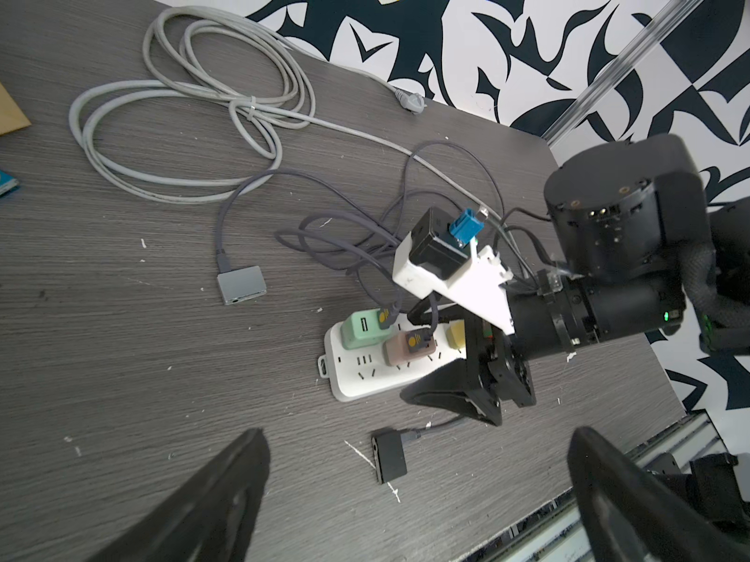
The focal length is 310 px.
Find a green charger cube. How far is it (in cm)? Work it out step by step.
Position in the image: (362, 332)
Edges: (361, 311), (368, 345)
Span in pixels = sqrt((368 - 361)^2 + (345 - 311)^2) = 35 px
Physical span ≈ 3.2 cm
Depth = focal length * physical span / span in pixels = 310 * 3.2 / 35 = 28.3 cm
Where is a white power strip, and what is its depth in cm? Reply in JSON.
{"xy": [359, 373], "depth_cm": 31.3}
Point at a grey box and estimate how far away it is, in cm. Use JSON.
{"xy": [243, 285], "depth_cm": 31.8}
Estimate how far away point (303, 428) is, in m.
0.300
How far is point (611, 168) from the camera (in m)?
0.160
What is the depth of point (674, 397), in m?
0.634
